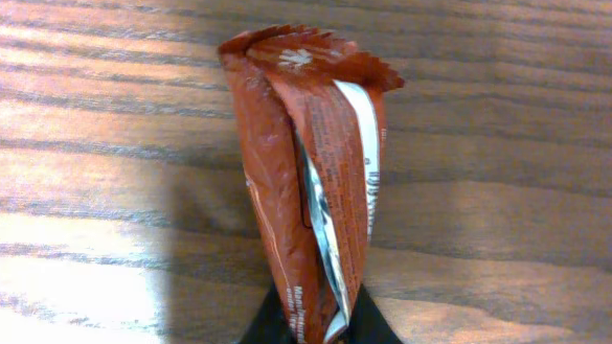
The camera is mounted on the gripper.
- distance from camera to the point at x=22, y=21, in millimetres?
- I'd estimate 90 mm.
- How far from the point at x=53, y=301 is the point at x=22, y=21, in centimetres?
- Straight line: 7.5 cm.
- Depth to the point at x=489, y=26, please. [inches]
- Estimated at 4.3 in.
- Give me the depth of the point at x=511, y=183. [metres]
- Its depth is about 0.109 m.
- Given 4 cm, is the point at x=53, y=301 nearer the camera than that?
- No.
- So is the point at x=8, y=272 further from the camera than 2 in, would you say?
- Yes.
